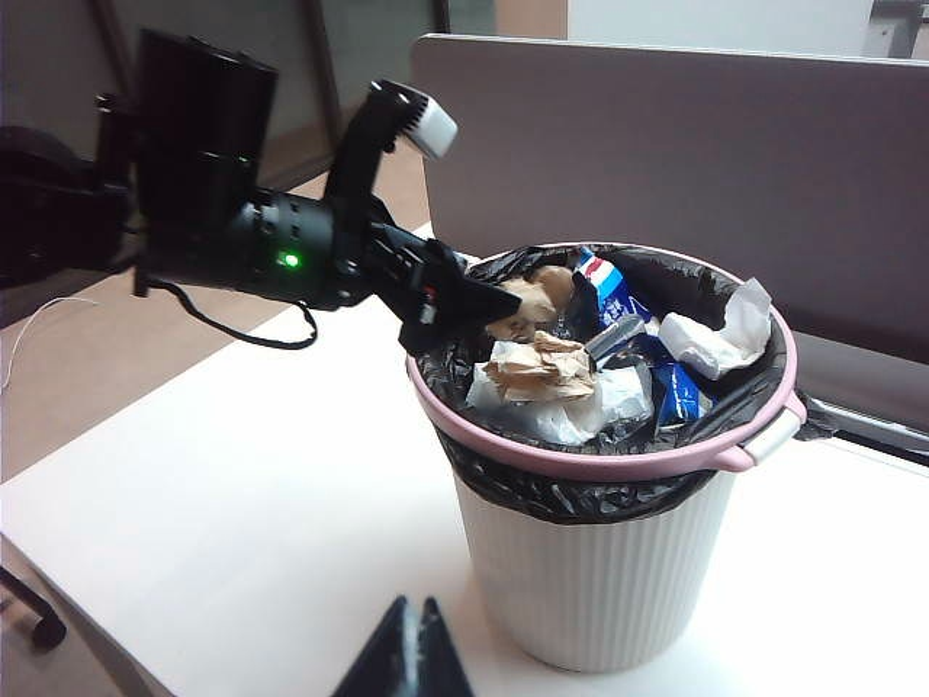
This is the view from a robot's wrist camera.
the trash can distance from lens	16 inches
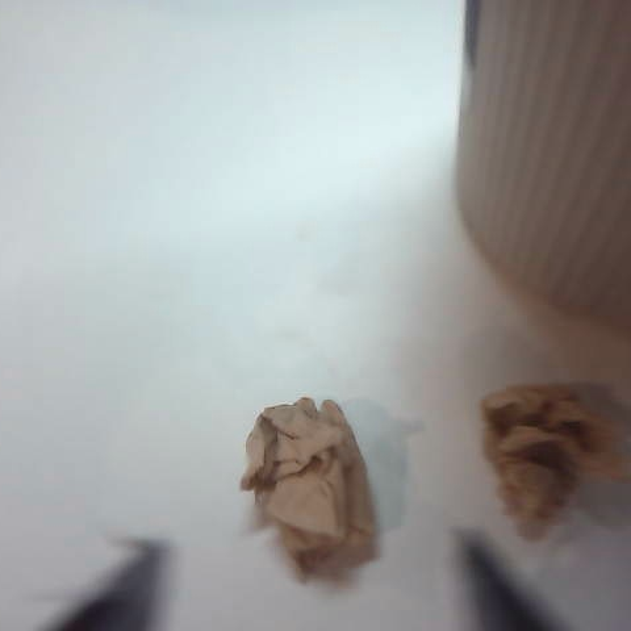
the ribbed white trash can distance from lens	8 inches
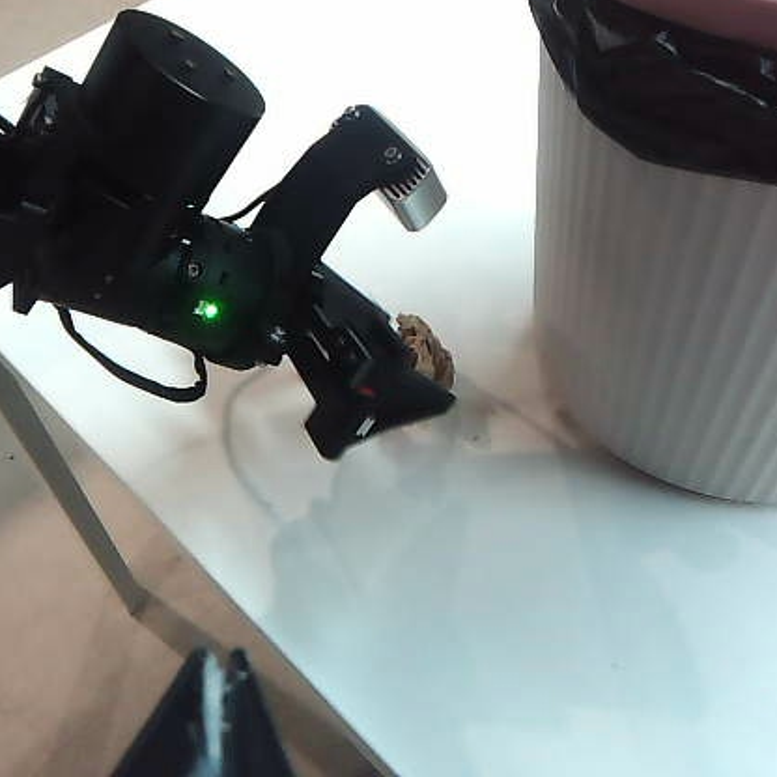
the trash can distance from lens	11 inches
